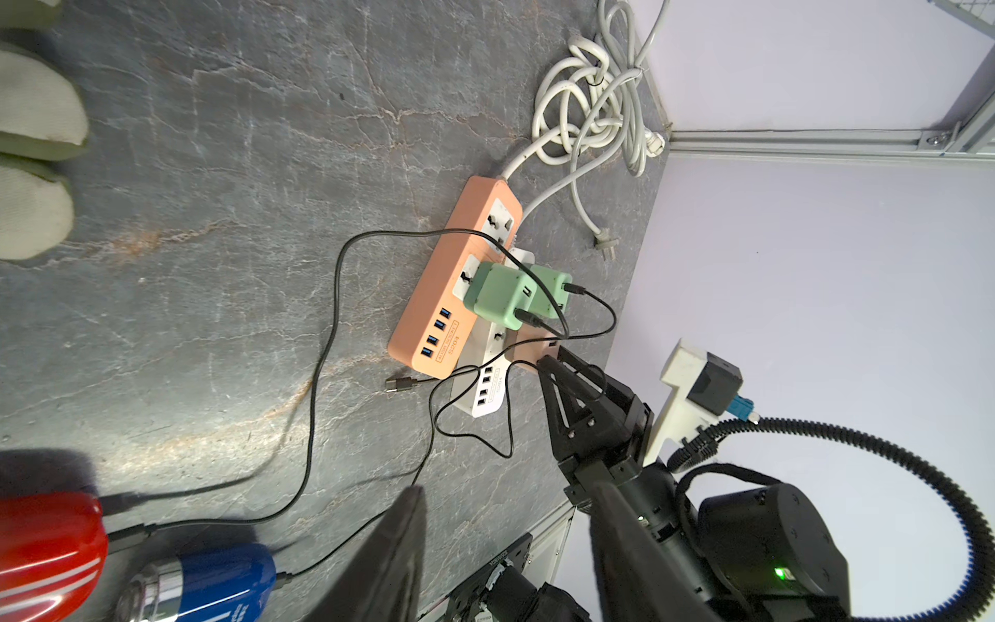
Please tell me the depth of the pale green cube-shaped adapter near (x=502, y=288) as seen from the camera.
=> The pale green cube-shaped adapter near (x=502, y=288) is at a depth of 26.7 centimeters.
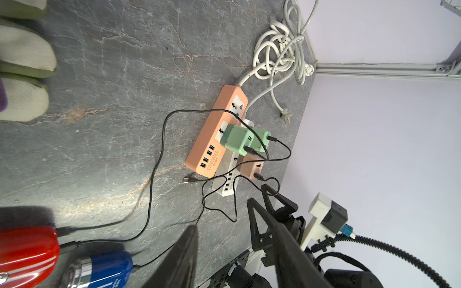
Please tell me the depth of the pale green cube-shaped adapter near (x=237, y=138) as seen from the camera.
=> The pale green cube-shaped adapter near (x=237, y=138) is at a depth of 26.8 centimeters.
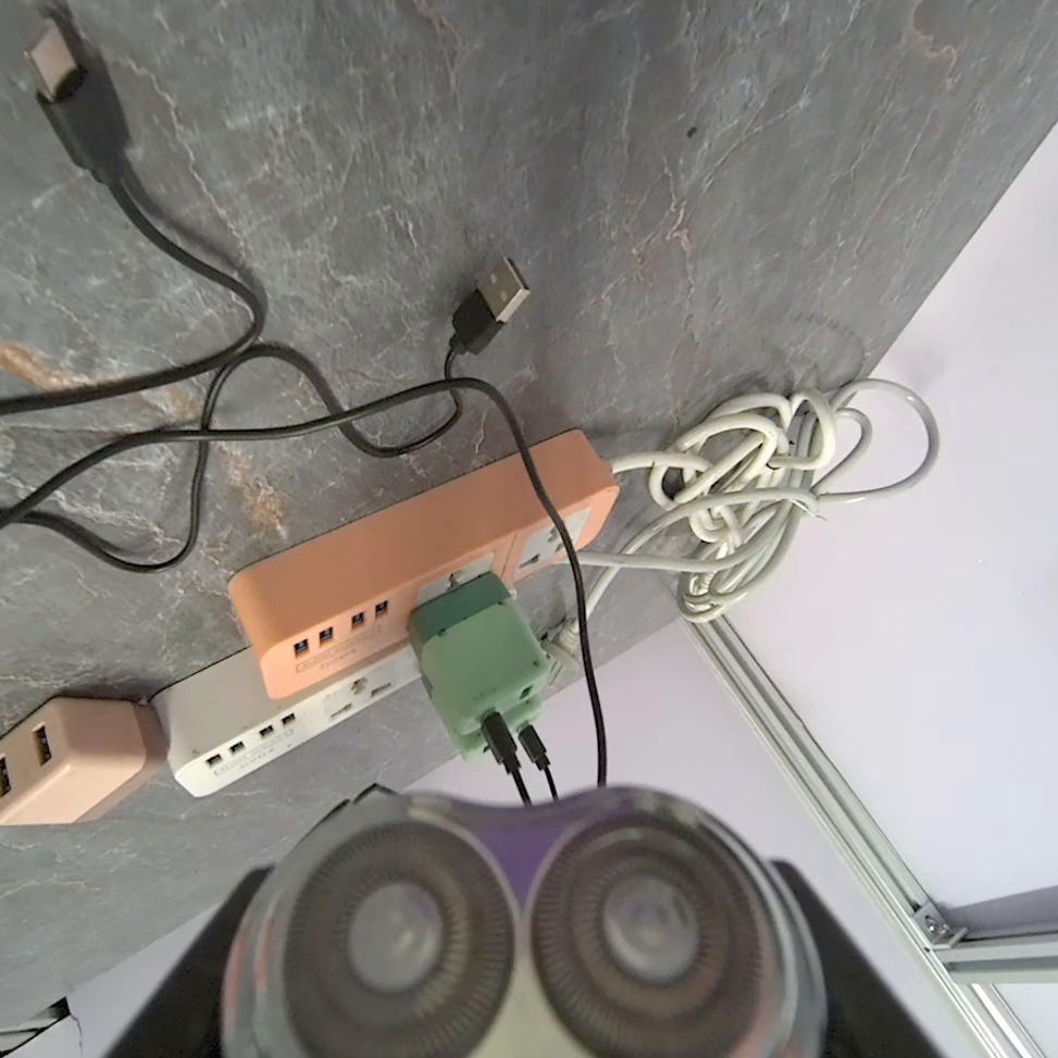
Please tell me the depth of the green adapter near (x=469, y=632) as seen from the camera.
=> The green adapter near (x=469, y=632) is at a depth of 28.8 centimeters.
